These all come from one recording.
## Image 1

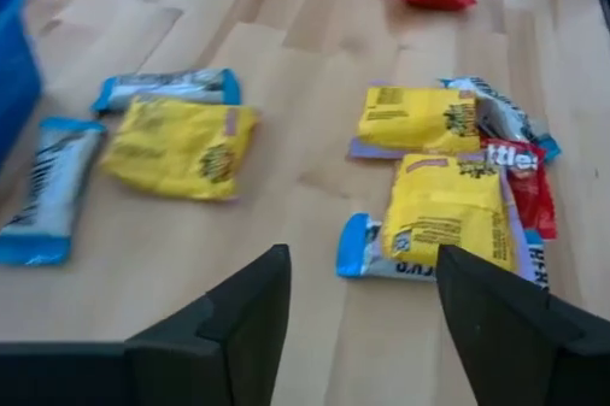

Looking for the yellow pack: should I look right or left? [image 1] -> Left
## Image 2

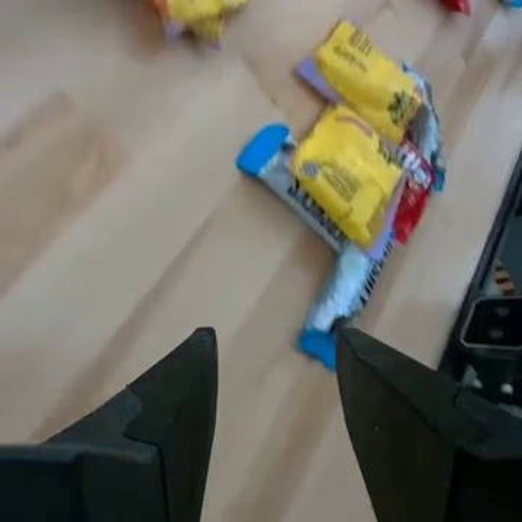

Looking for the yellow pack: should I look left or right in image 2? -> Right
